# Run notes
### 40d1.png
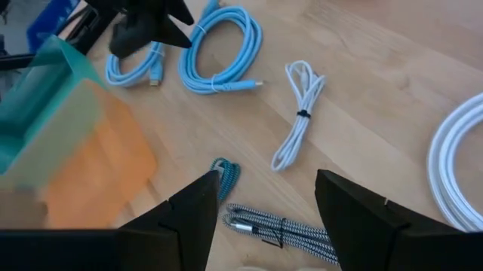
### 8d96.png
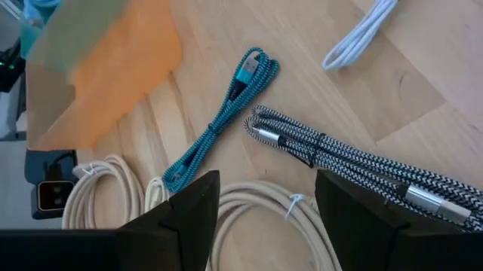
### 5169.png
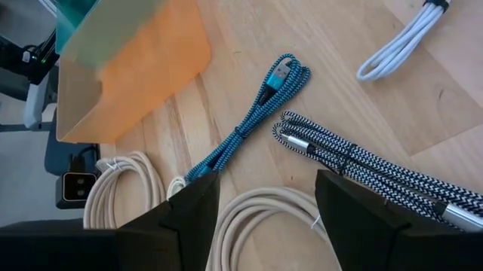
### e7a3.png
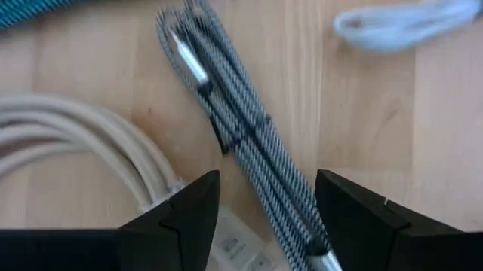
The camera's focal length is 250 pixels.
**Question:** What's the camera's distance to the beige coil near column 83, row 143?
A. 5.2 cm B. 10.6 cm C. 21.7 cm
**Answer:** B

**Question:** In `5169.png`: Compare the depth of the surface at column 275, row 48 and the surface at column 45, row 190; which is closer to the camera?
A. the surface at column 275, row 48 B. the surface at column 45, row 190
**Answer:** A

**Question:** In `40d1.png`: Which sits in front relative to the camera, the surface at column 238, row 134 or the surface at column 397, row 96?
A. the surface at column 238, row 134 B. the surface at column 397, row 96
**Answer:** B

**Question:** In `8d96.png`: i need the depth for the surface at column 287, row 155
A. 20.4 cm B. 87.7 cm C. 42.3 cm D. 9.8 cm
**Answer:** A

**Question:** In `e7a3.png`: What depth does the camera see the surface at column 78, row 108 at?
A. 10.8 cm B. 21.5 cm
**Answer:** A

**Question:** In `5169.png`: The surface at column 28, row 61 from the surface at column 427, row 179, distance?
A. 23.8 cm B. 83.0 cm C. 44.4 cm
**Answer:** B

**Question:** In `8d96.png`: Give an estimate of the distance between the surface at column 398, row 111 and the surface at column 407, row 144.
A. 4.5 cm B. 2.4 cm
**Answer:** B

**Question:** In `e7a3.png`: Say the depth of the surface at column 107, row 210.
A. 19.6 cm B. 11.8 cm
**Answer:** B

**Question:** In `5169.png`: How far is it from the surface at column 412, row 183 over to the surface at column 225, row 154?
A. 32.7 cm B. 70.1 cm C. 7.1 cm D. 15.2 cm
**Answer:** D

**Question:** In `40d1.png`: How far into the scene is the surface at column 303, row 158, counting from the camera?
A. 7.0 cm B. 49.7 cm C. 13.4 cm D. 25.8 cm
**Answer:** D

